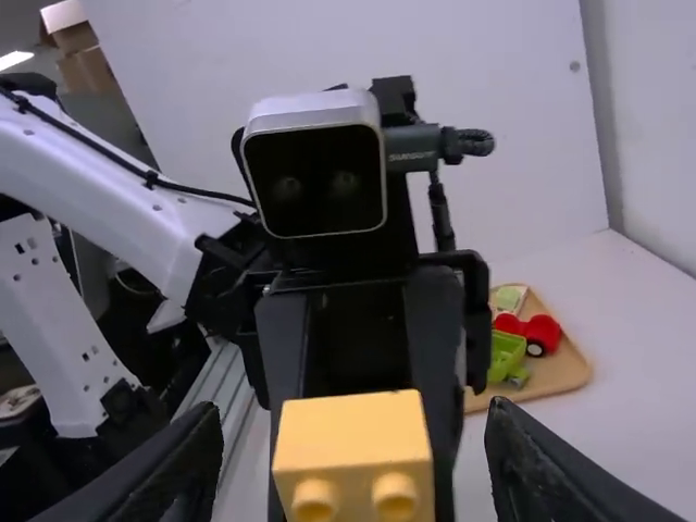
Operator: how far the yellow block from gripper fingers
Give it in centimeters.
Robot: The yellow block is 1.3 cm away.
